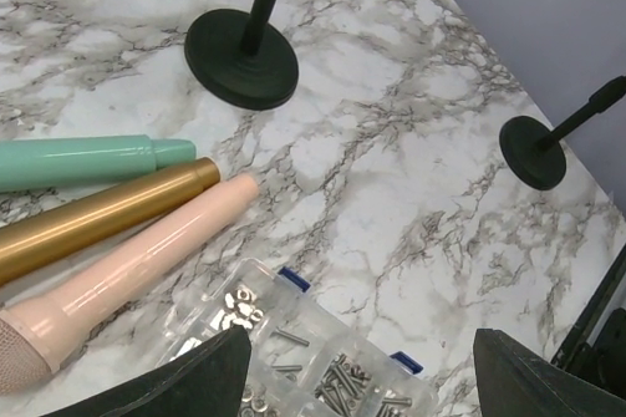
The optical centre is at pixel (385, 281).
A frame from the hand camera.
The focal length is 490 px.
Input: Please report the offset of the green microphone from the fingertips as a signed x, y, z triple in inches along the camera axes x right, y down, z forward.
Output: -8.9, -4.0, 7.4
